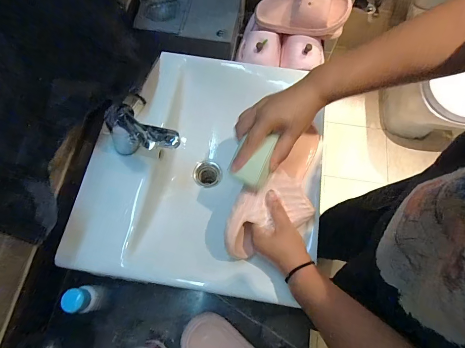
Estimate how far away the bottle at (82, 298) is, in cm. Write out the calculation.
Endpoints: (60, 301), (109, 298)
Real size ~ 8.6 cm
Apparent size = sqrt((109 - 60)**2 + (301 - 298)**2) = 49 px
Focal length ~ 290 px
Distance = focal length * real size / apparent size = 290 * 8.6 / 49 = 50.9 cm
